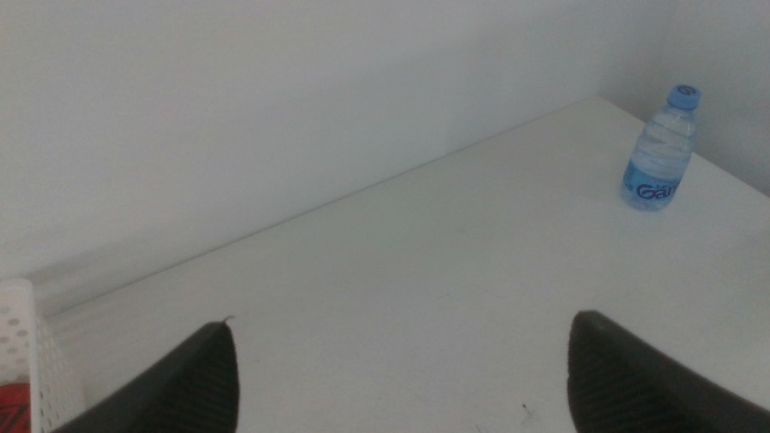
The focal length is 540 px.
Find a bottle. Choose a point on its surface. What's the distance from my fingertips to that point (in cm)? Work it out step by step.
Where the fingertips would meet: at (407, 350), depth ≈ 11.9 cm
Bottle: at (662, 154), depth ≈ 64.2 cm
Ahead = object depth - fingertip depth = 64.2 - 11.9 = 52.3 cm
Right of the fingertips ≈ 31.5 cm
Down from the fingertips ≈ -10.5 cm
Total distance = sqrt(ahead^2 + right^2 + down^2) = sqrt(52.3^2 + 31.5^2 + (-10.5)^2) = 61.9 cm
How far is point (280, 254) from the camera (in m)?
0.67
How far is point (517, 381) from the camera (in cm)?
54.0
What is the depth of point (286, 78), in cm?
58.8
